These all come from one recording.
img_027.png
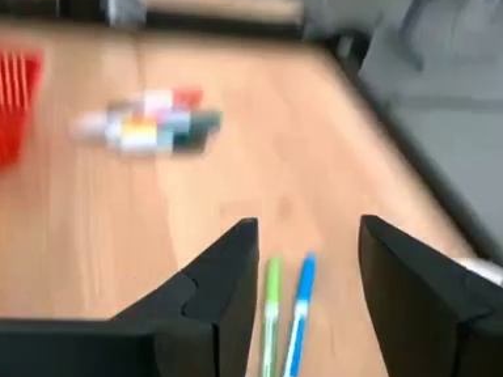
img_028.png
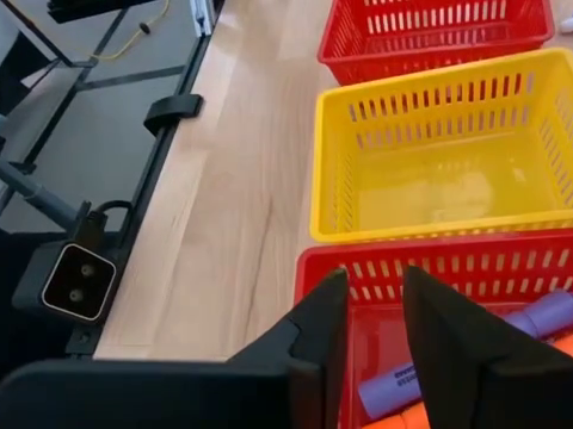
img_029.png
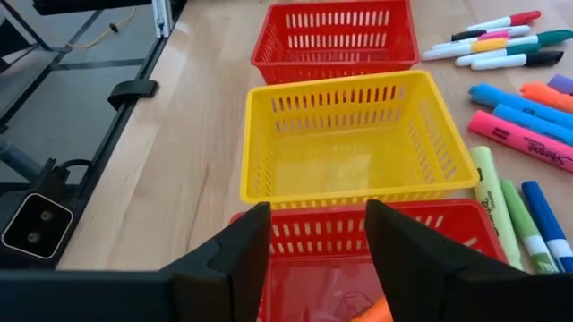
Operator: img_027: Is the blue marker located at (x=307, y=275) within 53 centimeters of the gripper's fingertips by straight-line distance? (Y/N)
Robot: Y
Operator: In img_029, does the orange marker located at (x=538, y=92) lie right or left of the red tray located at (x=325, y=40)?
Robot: Right
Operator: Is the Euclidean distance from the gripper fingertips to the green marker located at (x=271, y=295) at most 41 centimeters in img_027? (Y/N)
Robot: Y
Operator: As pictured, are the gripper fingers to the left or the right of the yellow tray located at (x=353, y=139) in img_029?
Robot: Left
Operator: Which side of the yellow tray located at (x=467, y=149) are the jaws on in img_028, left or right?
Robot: Left
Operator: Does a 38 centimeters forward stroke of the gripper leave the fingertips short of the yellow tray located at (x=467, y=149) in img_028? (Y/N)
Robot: N
